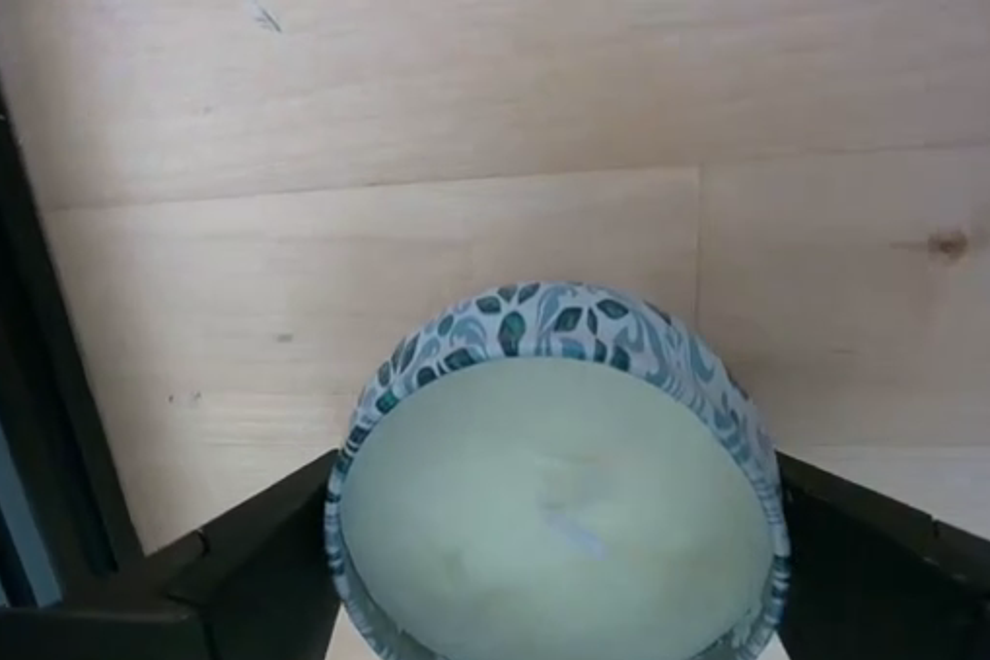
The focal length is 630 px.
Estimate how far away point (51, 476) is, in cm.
11.1
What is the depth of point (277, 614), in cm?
7.4
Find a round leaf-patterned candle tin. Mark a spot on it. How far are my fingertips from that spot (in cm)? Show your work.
Where the fingertips would meet: pixel (536, 467), depth ≈ 11.0 cm
Round leaf-patterned candle tin: pixel (555, 495), depth ≈ 8.3 cm
Ahead = object depth − fingertip depth = 8.3 − 11.0 = -2.7 cm
Right of the fingertips ≈ 0.0 cm
Down from the fingertips ≈ -0.1 cm
Distance = √(ahead² + right² + down²) = √((-2.7)² + 0.0² + (-0.1)²) = 2.7 cm
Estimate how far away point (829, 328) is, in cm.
8.8
